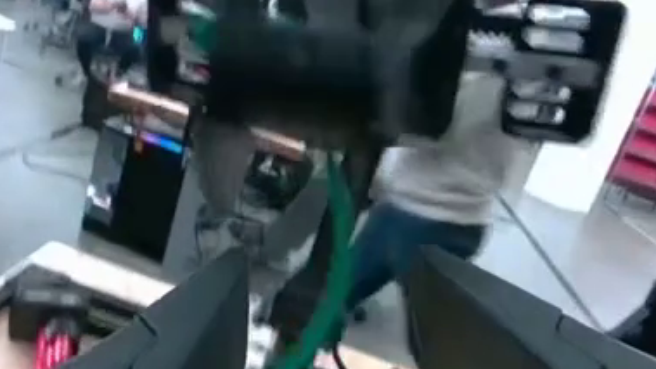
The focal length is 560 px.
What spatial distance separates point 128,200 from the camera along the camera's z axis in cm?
254.1

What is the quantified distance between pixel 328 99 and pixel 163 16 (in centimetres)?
11.2

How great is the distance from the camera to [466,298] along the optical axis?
0.268ft

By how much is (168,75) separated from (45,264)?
0.656 metres

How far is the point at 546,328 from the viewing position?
0.073 metres

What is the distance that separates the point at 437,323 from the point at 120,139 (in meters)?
2.602

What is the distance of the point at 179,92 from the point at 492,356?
200 mm

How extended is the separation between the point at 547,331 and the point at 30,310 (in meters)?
0.673

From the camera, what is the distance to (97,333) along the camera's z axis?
2.280ft

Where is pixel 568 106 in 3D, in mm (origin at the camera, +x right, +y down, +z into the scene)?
(92, -30, 226)

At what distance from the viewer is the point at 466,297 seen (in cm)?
8.2

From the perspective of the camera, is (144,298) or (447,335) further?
(144,298)

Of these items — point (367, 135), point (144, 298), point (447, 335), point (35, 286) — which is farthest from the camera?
point (144, 298)

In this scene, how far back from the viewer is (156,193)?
2.483 meters

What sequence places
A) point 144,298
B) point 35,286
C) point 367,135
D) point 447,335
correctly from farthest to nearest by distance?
1. point 144,298
2. point 35,286
3. point 367,135
4. point 447,335

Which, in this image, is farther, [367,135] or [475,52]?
[475,52]

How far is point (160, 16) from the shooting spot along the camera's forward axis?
0.761 feet

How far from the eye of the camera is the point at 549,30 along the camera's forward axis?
0.220 m

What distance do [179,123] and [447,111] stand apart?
2.249 meters

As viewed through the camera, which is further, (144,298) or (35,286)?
(144,298)

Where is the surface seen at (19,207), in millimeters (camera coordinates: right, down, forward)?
(-1487, 109, 2572)

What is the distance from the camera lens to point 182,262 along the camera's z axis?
8.430 feet

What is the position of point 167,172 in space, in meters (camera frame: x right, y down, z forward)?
(-0.719, -0.054, 2.440)
